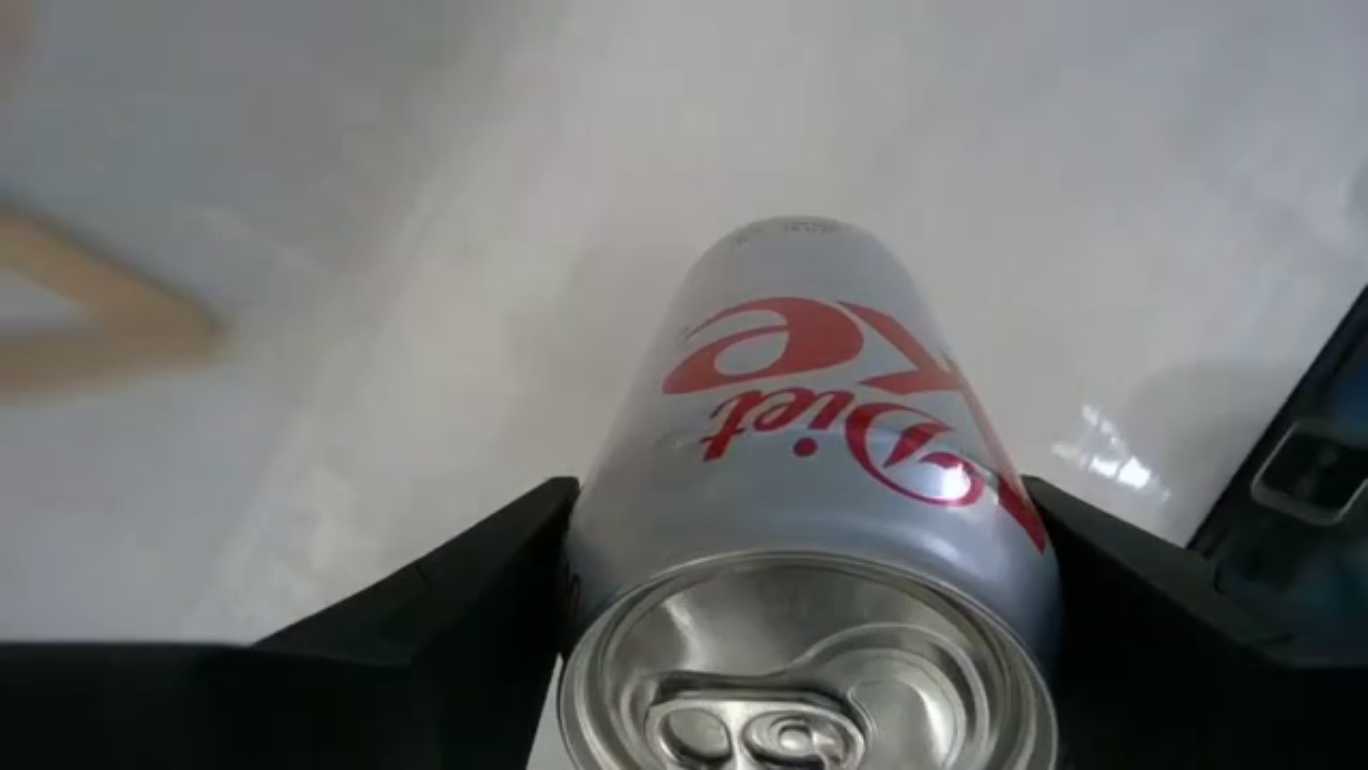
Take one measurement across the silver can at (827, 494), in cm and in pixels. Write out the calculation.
Physical span ~ 5.3 cm
Edges: (582, 494), (1027, 494)
Span in the image = 1027 - 582 = 445 px
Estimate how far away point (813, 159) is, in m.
0.31
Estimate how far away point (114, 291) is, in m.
0.28
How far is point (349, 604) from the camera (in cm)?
6.5
